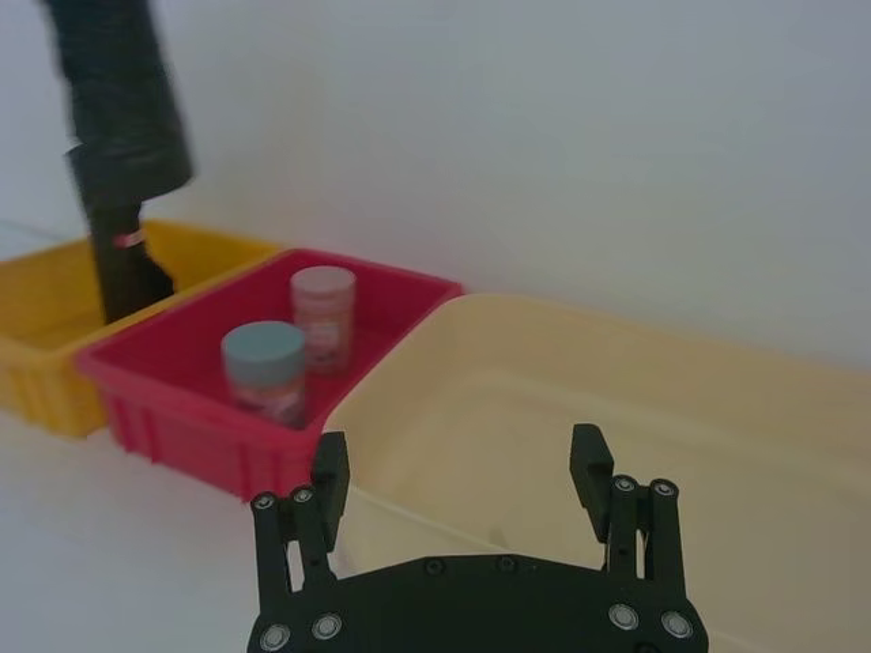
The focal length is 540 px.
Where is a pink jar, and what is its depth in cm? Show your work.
Position in the image: (321, 289)
Edge pixels: (323, 267), (323, 372)
Size in the image = 372 − 267 = 105 px
True size ≈ 8.6 cm
Depth = focal length × true size ÷ size in the image = 540 × 8.6 ÷ 105 = 44.2 cm
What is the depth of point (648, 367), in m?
0.414
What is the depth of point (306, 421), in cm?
36.6
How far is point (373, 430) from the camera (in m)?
0.335
